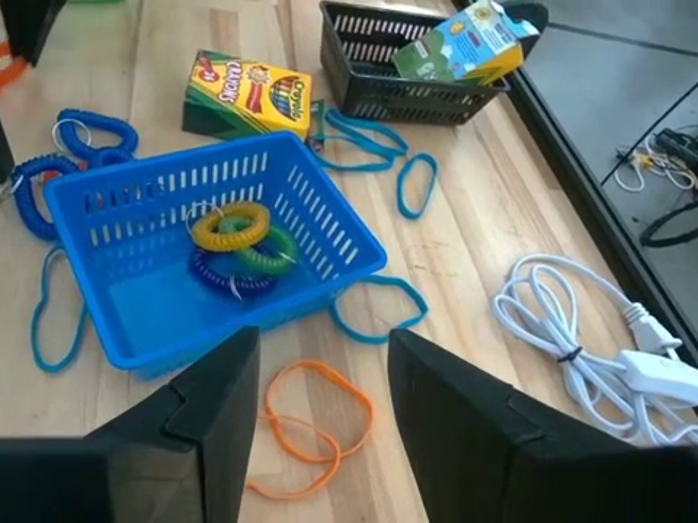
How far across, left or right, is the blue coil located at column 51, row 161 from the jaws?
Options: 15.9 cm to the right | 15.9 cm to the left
15.9 cm to the left
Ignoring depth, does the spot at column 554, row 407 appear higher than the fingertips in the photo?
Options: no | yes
no
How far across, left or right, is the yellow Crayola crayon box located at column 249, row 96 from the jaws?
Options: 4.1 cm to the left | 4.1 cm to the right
4.1 cm to the left
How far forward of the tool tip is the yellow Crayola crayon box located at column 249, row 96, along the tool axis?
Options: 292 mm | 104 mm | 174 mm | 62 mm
292 mm
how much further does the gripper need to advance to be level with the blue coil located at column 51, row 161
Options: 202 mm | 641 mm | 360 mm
202 mm
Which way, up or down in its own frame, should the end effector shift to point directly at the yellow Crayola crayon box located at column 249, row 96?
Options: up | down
up
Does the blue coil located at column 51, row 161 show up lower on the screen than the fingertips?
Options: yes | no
no
